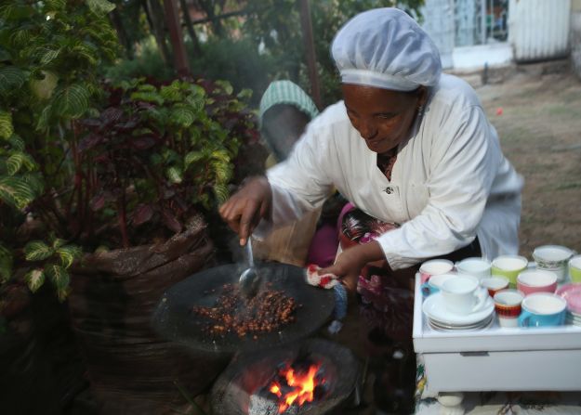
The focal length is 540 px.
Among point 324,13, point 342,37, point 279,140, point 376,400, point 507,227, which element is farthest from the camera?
point 324,13

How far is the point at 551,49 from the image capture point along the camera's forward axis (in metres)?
11.3

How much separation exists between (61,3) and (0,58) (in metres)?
0.38

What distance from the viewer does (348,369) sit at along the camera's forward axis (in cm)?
240

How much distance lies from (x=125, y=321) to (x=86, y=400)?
75 cm

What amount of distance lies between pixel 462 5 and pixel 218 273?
1194 cm

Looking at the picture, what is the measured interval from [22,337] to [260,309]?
4.39 ft

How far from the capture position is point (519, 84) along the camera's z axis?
11.0 metres

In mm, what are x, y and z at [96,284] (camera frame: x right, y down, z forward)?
(-1036, 411, 2857)

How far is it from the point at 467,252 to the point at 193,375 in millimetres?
1726

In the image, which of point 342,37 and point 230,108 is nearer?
point 342,37

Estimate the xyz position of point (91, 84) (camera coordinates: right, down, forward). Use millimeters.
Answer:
(-1009, -622, 2719)

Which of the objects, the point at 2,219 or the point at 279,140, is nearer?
the point at 2,219

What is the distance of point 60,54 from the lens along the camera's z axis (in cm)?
257

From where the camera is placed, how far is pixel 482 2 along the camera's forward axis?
485 inches

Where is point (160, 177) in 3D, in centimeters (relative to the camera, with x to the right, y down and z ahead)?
(-75, -17, 308)

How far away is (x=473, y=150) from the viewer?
2092 mm

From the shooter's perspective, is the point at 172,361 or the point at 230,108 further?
the point at 230,108

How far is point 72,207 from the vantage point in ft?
11.2

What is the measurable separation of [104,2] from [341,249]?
5.47 ft

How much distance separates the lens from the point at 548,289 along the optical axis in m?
1.60

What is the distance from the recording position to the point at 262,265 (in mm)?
2449

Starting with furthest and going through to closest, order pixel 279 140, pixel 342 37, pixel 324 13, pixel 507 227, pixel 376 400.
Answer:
pixel 324 13, pixel 279 140, pixel 376 400, pixel 507 227, pixel 342 37
